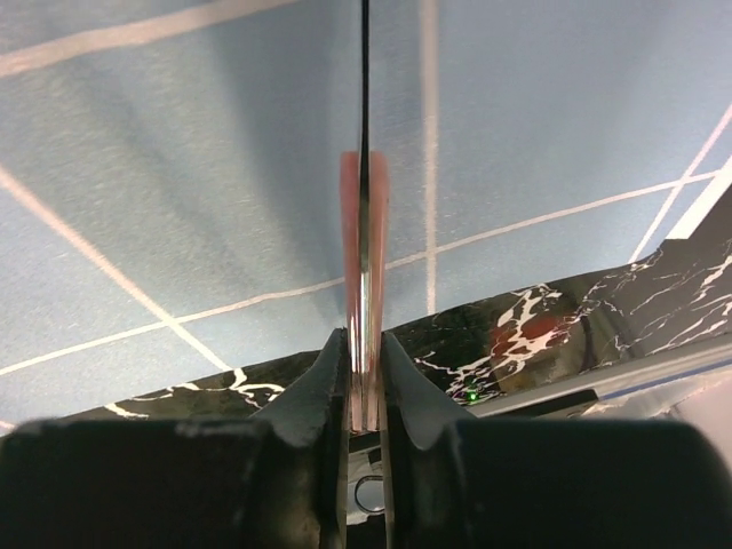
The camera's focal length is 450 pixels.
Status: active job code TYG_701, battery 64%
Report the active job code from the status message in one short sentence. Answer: The active job code is TYG_701.
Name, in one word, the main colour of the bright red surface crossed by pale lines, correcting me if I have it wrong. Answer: Blue
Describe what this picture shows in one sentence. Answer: A gripper with pinkish fingertips holds a thin, dark, stick-like object over a blue-grey surface with pale crossing lines, beside a black marble-patterned surface with white veins.
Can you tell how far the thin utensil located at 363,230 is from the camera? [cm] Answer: 11
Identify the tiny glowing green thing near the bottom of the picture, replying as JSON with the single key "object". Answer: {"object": "indicator light"}
